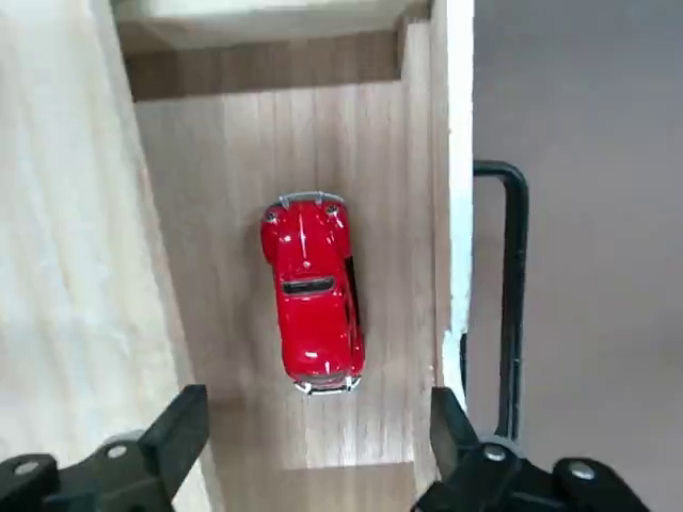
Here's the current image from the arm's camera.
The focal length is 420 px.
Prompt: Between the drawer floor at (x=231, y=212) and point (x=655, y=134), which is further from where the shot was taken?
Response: point (x=655, y=134)

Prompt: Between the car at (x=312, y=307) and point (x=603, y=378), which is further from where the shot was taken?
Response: point (x=603, y=378)

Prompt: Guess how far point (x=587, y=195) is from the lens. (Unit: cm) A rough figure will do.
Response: about 33 centimeters

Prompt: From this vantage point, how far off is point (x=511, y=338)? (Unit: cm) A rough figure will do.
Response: about 22 centimeters

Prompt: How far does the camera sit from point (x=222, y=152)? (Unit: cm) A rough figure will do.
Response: about 22 centimeters

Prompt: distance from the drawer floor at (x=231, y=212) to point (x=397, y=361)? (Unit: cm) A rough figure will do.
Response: about 13 centimeters

